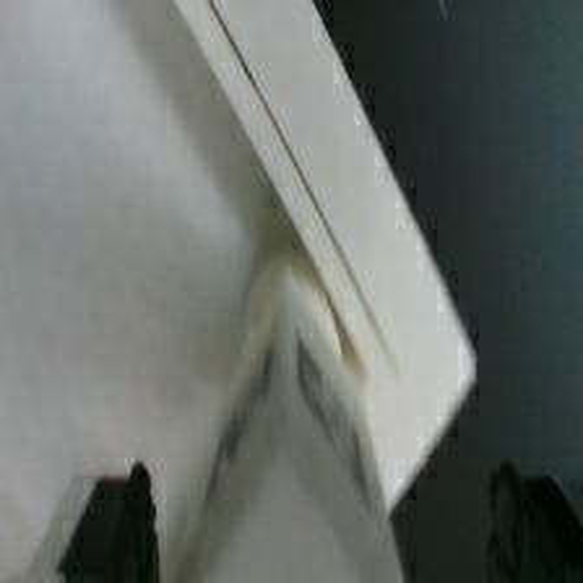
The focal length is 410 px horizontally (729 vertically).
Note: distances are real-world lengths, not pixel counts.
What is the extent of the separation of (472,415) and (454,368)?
0.045 m

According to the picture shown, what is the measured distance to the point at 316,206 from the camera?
12.6 centimetres

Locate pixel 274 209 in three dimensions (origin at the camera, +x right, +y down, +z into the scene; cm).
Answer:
(-0.8, -1.6, 15.0)

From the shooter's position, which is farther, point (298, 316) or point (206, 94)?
point (206, 94)

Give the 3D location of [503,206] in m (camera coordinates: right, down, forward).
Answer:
(0.082, -0.018, 0.163)

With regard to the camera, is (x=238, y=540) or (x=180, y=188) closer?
(x=238, y=540)

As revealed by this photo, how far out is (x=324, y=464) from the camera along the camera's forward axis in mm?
83

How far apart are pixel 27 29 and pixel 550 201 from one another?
0.192 metres

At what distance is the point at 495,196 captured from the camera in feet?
0.531

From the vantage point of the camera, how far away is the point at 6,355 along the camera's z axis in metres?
0.149

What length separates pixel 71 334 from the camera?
151mm

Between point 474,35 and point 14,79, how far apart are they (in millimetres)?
158

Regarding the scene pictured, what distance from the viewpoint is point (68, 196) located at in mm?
142

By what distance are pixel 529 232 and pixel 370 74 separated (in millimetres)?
76

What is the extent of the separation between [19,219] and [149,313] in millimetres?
46

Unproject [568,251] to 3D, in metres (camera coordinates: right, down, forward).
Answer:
(0.112, -0.008, 0.169)

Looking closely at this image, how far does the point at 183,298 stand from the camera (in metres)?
0.152

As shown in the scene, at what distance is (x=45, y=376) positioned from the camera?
15.2cm

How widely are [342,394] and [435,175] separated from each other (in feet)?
0.235

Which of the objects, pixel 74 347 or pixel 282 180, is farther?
pixel 74 347

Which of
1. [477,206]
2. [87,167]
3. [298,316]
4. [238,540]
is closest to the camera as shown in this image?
[238,540]

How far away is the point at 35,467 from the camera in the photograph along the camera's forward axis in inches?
6.23

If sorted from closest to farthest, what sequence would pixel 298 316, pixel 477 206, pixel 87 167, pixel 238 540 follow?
pixel 238 540 → pixel 298 316 → pixel 87 167 → pixel 477 206
